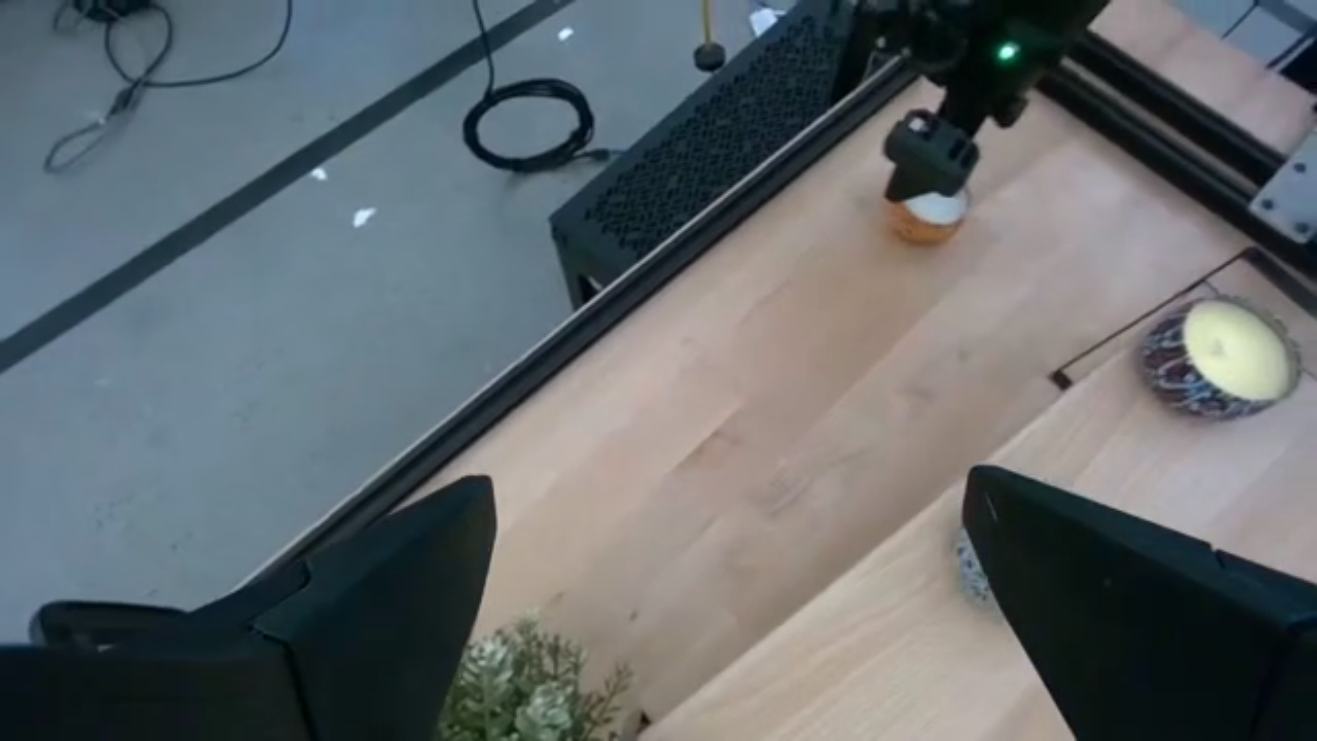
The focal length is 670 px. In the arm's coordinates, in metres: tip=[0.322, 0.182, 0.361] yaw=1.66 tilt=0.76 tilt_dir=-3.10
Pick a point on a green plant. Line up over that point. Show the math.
Green plant: pixel (519, 700)
Going straight down, the gripper lands at: (652, 625)
Gap right in the image ≈ -0.061 m
Gap up in the image ≈ -0.040 m
Image right, in the arm's axes = (cos(yaw), sin(yaw)) = (cos(1.66), sin(1.66)) = (-0.089, 0.996)
Image up, in the arm's axes = (-sin(yaw), cos(yaw)) = (-0.996, -0.089)
Move = gap right * image right + gap up * image up = -0.061 * (-0.089, 0.996) + (-0.040) * (-0.996, -0.089) = (0.045, -0.057) m
Goal = tip + move = (0.322, 0.182) + (0.045, -0.057) = (0.367, 0.125) m
Distance to move = sqrt(0.045^2 + (-0.057)^2) = 0.073 m
Lined up before the move (within 0.02 m)? 0.073 >= 0.02, so no
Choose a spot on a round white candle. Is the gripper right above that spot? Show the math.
Round white candle: pixel (1237, 348)
Going straight down, the gripper lands at: (652, 625)
Gap right in the image ≈ 0.283 m
Gap up in the image ≈ 0.118 m
Image right, in the arm's axes = (cos(yaw), sin(yaw)) = (cos(1.66), sin(1.66)) = (-0.089, 0.996)
Image up, in the arm's axes = (-sin(yaw), cos(yaw)) = (-0.996, -0.089)
Move = gap right * image right + gap up * image up = 0.283 * (-0.089, 0.996) + 0.118 * (-0.996, -0.089) = (-0.143, 0.271) m
Goal = tip + move = (0.322, 0.182) + (-0.143, 0.271) = (0.179, 0.453) m
Distance to move = sqrt((-0.143)^2 + 0.271^2) = 0.306 m
Lined up (within 0.02 m)? 0.306 >= 0.02, so no
